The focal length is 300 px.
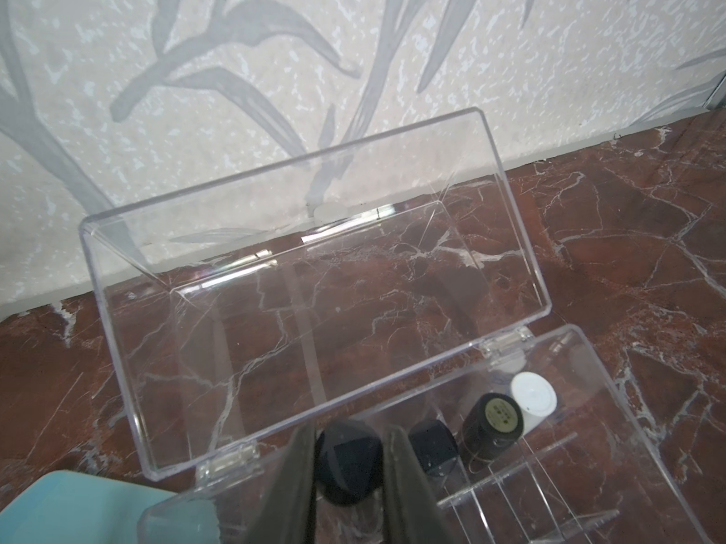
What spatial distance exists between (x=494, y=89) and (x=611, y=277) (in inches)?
8.67

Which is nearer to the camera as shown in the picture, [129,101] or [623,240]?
[129,101]

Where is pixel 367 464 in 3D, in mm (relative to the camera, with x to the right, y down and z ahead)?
(1, 47, 80)

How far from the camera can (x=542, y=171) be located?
0.37m

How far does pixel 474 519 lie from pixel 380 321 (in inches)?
5.12

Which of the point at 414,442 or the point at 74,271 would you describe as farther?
the point at 74,271

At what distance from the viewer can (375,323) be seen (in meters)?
0.25

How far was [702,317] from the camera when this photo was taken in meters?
0.24

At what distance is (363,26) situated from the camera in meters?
0.27

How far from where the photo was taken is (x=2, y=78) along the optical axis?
20.5cm

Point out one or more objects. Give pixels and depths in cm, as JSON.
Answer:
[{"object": "black lipstick", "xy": [348, 463], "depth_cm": 8.0}]

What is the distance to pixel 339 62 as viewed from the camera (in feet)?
0.91

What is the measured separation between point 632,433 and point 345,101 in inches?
12.88

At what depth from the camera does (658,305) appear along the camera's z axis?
0.25 metres

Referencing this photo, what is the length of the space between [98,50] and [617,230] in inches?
18.18

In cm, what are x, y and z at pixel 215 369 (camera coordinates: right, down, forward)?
(-11.6, 7.1, 23.3)

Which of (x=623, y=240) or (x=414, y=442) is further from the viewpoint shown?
(x=623, y=240)

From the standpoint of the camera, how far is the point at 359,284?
27.8cm
